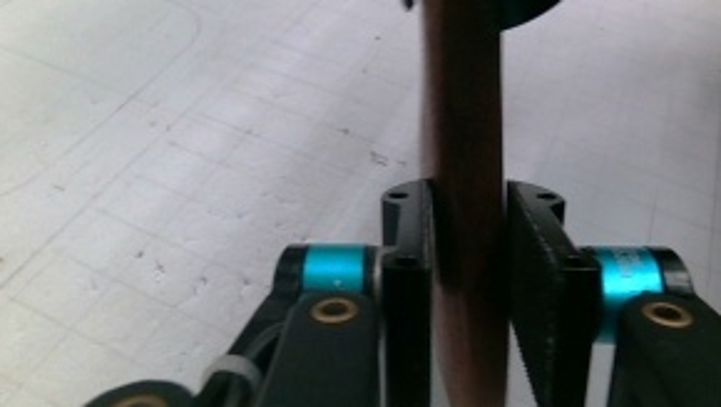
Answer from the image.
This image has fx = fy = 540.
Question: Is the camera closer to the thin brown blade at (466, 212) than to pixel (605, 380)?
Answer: yes

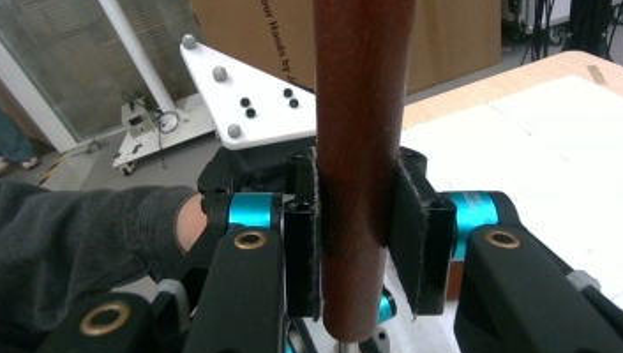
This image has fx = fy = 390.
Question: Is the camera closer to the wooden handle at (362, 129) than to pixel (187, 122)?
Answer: yes

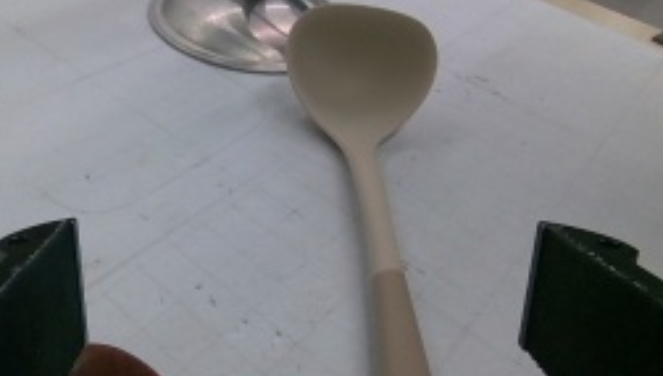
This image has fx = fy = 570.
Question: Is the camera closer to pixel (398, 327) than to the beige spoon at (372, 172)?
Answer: yes

